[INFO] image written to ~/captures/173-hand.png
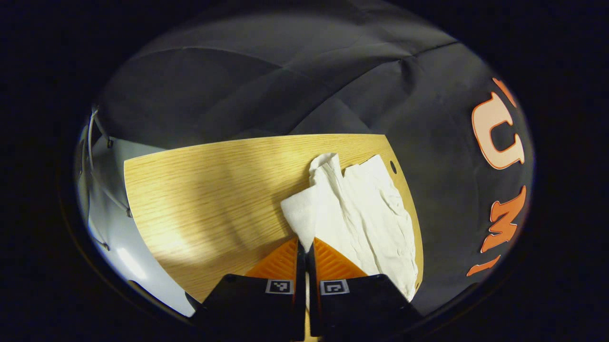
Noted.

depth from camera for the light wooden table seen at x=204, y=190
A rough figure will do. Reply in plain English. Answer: About 11 cm.
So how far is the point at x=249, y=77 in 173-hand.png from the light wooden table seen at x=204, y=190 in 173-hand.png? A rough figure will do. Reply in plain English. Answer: It's about 44 cm.
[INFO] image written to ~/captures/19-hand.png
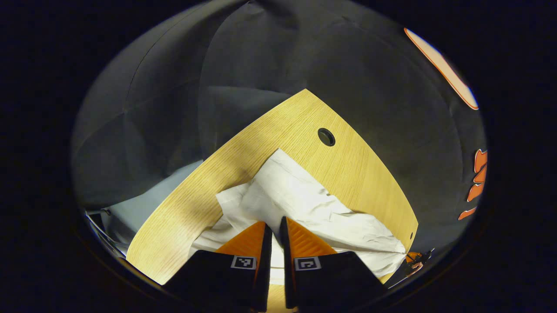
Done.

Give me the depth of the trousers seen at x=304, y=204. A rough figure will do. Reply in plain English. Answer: Around 24 cm.
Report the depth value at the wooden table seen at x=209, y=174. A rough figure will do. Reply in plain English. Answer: Looks like 21 cm.
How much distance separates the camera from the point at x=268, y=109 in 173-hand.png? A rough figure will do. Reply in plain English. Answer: I'd estimate 52 cm.
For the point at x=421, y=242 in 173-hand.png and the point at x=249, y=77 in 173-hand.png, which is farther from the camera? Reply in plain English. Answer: Farther: the point at x=421, y=242 in 173-hand.png
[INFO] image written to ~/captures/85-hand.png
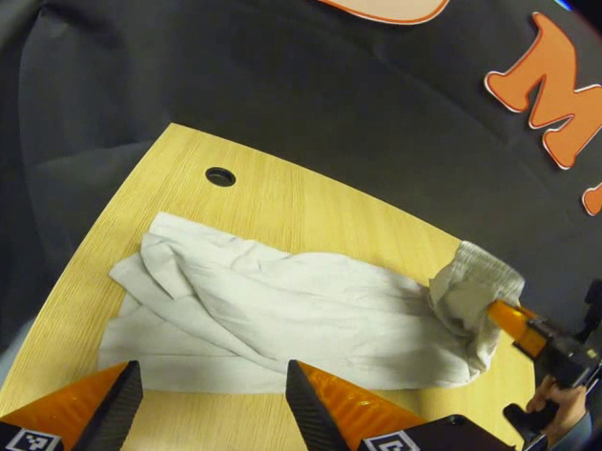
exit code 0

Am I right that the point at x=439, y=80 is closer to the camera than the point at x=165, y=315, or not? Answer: no
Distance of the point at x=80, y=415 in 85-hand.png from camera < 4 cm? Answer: no
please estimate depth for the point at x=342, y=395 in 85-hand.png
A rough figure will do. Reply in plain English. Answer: Estimated at 11 cm.
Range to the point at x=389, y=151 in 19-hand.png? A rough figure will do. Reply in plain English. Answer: It's 39 cm away.
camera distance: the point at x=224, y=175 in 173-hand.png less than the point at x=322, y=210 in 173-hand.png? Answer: yes
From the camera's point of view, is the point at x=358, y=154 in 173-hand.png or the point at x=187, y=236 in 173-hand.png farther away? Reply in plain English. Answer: the point at x=358, y=154 in 173-hand.png
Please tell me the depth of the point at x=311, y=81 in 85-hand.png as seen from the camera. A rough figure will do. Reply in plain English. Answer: Around 47 cm.
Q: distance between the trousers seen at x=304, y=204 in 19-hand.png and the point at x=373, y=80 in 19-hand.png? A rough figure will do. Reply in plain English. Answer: Estimated: 39 cm.
